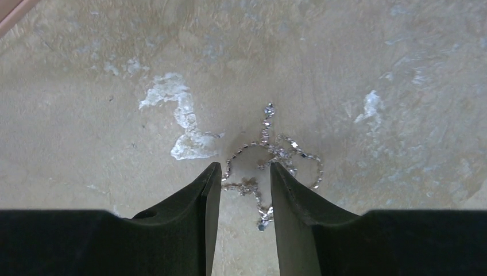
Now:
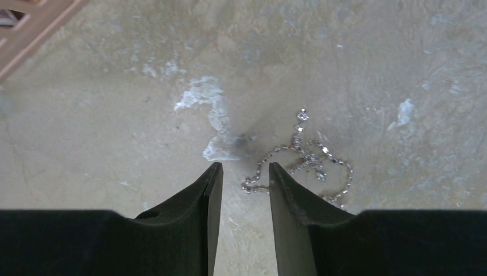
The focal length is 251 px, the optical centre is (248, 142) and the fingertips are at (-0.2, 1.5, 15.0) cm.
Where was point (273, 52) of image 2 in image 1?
[236, 47]
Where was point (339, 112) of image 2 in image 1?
[305, 105]
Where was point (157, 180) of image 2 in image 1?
[125, 182]
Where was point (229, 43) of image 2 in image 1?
[191, 38]
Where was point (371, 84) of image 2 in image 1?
[336, 76]
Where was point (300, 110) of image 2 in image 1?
[267, 104]
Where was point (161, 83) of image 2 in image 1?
[123, 81]
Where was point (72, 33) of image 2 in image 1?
[27, 30]
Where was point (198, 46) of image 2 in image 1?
[160, 43]
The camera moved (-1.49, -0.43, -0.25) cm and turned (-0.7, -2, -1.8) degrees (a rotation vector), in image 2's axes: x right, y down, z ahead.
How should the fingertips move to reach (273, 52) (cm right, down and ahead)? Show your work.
In image 1: (236, 47)
Lens distortion: small
Without the rotation = (236, 47) rotated by (0.7, 2, 1.8) degrees = (248, 43)
Disparity in x = 248 - 273 = -25 px
Pixels from centre = 248 - 248 = 0 px
Depth = (focal length * move right - pixels from centre * move ahead) / disparity = (251 * (-1.49) - 0 * (-0.25)) / (-25) = (-373.99 - 0) / (-25) = -373.99 / (-25) = 15.0 cm
Right of the camera = (x - centre x) * depth / focal length = (273 - 248) * 15.0 / 251 = 1.5 cm
Down from the camera = (y - centre y) * depth / focal length = (52 - 142) * 15.0 / 251 = -5.4 cm
From the fingertips = (right, down, depth) - fingertips = (1.5, -5.4, 15.0) - (-0.2, 1.5, 15.0) = (1.7, -6.9, 0.0) cm
Between the fingers? no
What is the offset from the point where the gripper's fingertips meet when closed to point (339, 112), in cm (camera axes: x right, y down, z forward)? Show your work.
In image 1: (305, 105)
Lens distortion: small
Without the rotation = (305, 105) rotated by (0.7, 2, 1.8) degrees = (316, 103)
Disparity in x = 316 - 339 = -23 px
Pixels from centre = 316 - 248 = 68 px
Depth = (focal length * move right - pixels from centre * move ahead) / disparity = (251 * (-1.49) - 68 * (-0.25)) / (-23) = (-373.99 - (-17)) / (-23) = -356.99 / (-23) = 15.5 cm
Right of the camera = (x - centre x) * depth / focal length = (339 - 248) * 15.5 / 251 = 5.6 cm
Down from the camera = (y - centre y) * depth / focal length = (112 - 142) * 15.5 / 251 = -1.9 cm
From the fingertips = (right, down, depth) - fingertips = (5.6, -1.9, 15.5) - (-0.2, 1.5, 15.0) = (5.8, -3.4, 0.5) cm
Between the fingers? no
